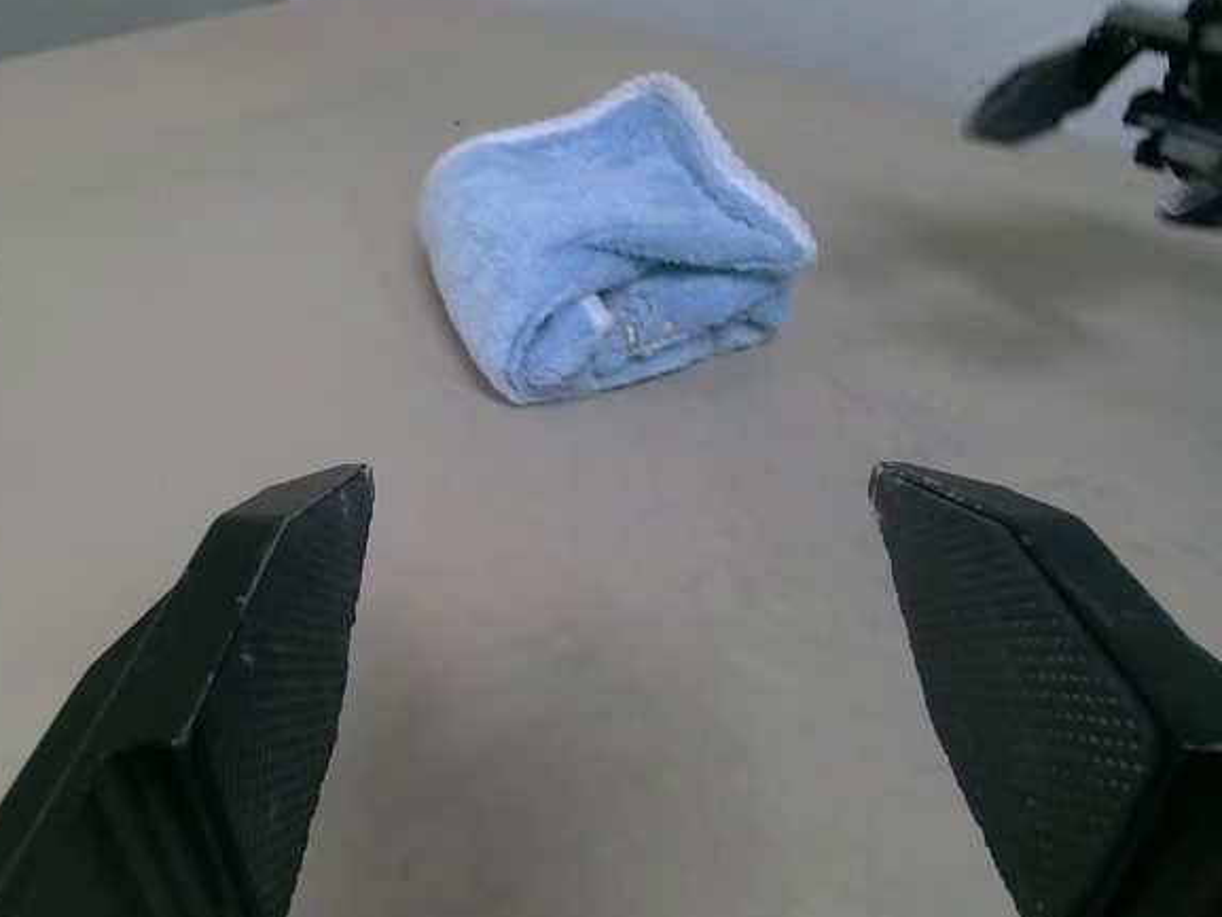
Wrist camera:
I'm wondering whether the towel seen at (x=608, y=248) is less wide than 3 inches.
no
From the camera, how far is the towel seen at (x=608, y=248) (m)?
0.268
